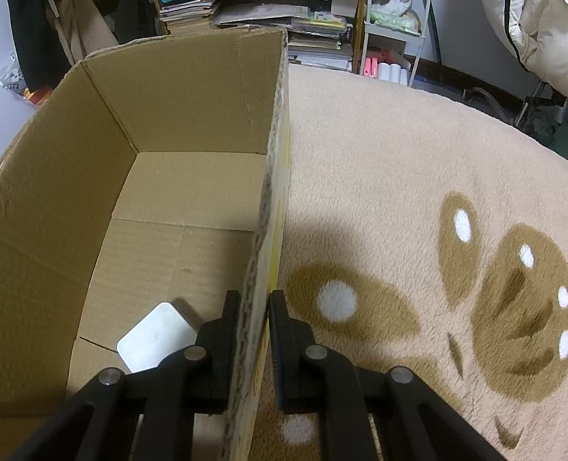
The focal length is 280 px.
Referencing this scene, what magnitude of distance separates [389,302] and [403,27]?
864mm

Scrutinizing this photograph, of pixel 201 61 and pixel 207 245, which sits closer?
pixel 201 61

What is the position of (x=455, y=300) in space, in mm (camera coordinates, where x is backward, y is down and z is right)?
(-170, 50, 125)

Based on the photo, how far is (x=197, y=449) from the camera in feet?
0.41

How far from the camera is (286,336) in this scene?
0.284 feet

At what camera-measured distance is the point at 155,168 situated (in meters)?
0.21

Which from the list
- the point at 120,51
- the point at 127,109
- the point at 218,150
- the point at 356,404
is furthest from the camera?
the point at 218,150

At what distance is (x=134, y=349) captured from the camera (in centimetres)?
13.4

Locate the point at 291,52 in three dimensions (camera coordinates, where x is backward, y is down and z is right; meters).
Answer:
(-0.843, -0.629, 0.040)

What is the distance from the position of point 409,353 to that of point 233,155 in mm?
196

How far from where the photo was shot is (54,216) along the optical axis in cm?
13.3

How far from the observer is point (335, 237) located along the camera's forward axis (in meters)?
0.19

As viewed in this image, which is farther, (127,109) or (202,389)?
(127,109)

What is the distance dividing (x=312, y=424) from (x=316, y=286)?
9.0 cm

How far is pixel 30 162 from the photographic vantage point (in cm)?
10.8

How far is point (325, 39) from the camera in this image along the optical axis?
2.613ft

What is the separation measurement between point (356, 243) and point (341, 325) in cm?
5.7

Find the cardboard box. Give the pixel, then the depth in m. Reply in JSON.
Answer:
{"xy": [182, 181], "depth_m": 0.208}
